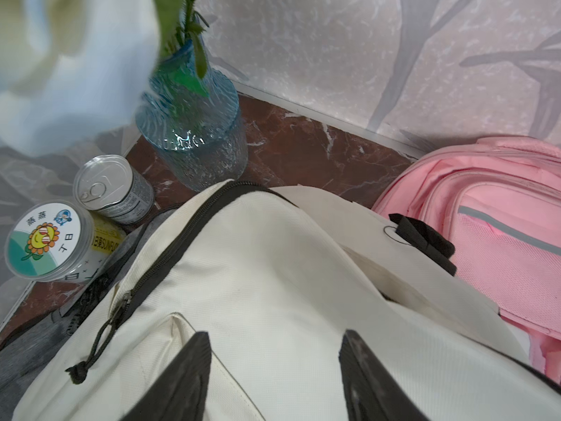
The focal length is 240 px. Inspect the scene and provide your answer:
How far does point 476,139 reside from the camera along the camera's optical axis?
14.32 inches

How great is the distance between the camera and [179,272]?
195 millimetres

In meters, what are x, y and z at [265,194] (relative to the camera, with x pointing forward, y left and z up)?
(0.210, 0.014, 0.013)

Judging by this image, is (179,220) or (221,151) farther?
(221,151)

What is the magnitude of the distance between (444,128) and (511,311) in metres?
0.24

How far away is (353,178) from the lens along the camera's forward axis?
37.4cm

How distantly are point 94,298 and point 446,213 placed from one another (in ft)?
1.42

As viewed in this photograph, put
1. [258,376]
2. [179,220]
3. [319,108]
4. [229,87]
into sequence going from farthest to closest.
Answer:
[319,108] > [229,87] > [179,220] > [258,376]

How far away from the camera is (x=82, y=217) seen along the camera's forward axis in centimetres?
25.2

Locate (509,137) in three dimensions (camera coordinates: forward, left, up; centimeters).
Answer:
(33.1, -31.5, 9.4)

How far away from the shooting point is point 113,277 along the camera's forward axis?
263 millimetres

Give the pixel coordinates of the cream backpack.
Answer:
[286, 273]

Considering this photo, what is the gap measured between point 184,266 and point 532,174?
1.396 feet

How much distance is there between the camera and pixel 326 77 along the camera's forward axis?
1.232 feet

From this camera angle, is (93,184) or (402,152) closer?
(93,184)

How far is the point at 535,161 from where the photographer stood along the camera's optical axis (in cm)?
30.9

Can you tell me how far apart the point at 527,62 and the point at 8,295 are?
0.69 meters

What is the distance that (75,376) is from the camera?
18.6 cm
